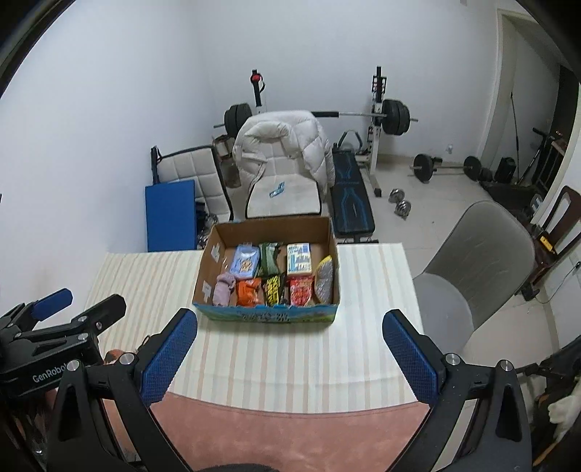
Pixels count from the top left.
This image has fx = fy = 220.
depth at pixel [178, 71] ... 1.02 m
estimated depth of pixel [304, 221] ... 0.58 m
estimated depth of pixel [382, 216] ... 1.59 m
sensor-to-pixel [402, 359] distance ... 0.08 m
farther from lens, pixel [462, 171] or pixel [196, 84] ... pixel [462, 171]
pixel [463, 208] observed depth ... 1.58 m
